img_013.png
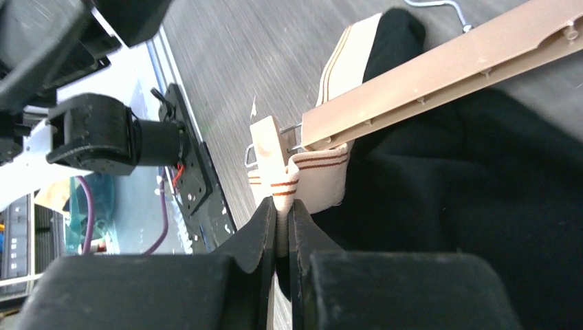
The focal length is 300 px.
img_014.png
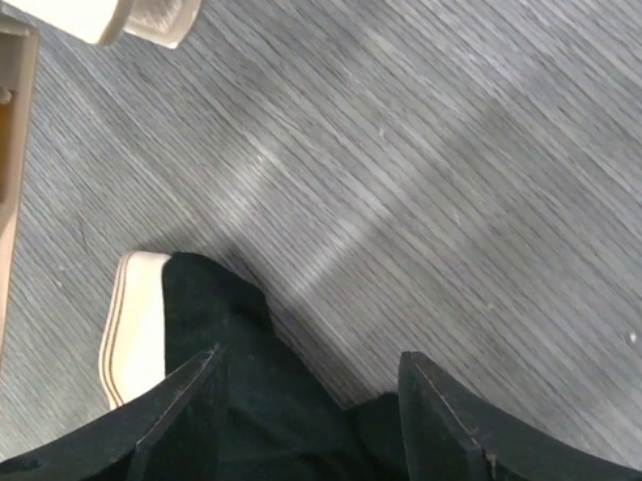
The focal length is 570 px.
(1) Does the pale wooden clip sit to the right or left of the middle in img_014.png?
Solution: Left
